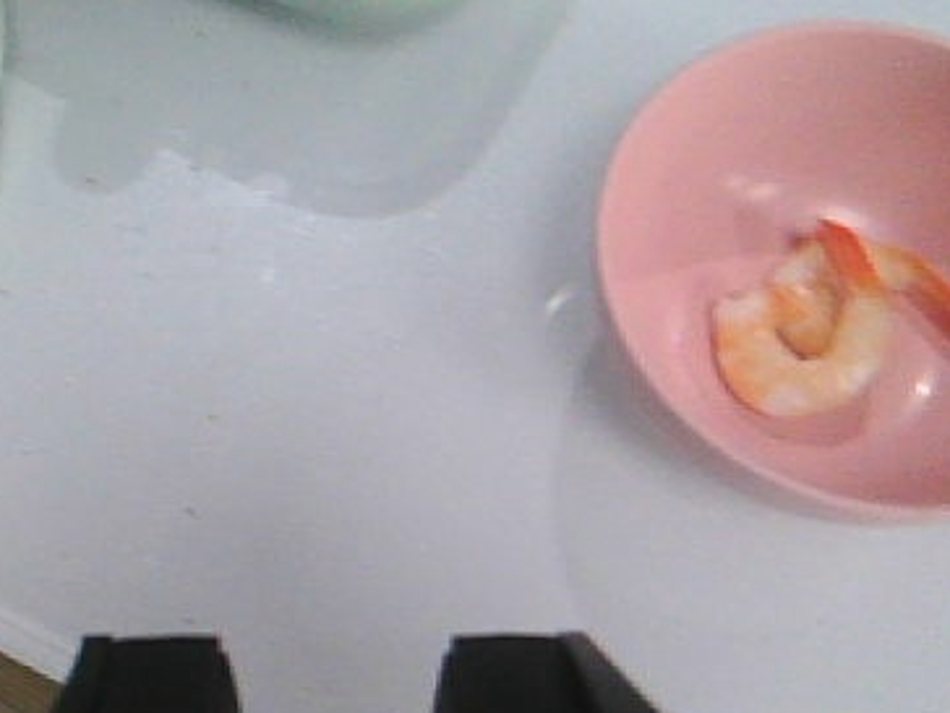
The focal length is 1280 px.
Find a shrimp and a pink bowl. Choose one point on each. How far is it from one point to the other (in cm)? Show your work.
Shrimp: at (771, 377), depth ≈ 34.2 cm
Pink bowl: at (886, 129), depth ≈ 34.6 cm
Gap in the image plane ≈ 7.3 cm
Depth gap = 34.6 − 34.2 = 0.4 cm
Distance = √(gap in the image plane² + depth gap²) = √(7.3² + 0.4²) = 7.3 cm
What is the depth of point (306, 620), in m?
0.33
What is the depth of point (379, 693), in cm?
32.5
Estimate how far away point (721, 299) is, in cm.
35.4
